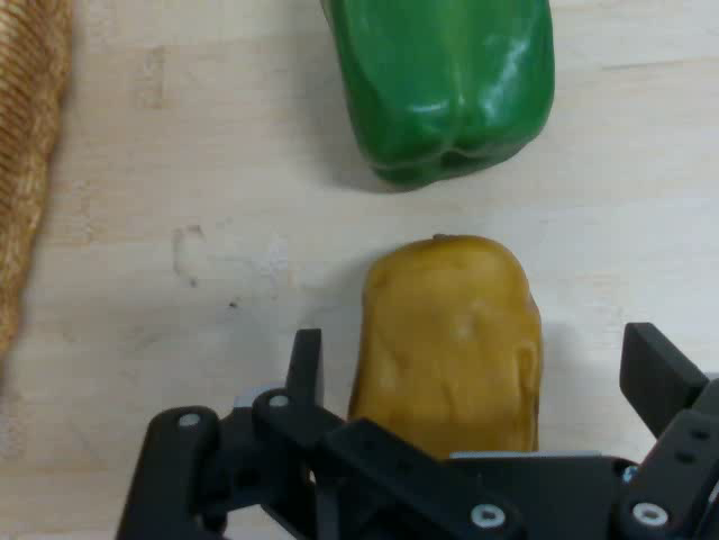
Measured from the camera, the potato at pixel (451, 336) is 0.173 m away.
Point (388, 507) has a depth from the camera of 0.102 m.
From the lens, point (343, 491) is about 0.112 m away.
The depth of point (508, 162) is 0.219 m.
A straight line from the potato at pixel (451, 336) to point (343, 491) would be 0.069 m long.
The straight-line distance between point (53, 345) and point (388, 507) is 0.155 m.
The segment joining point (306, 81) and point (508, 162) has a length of 0.072 m.
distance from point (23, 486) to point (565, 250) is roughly 0.183 m
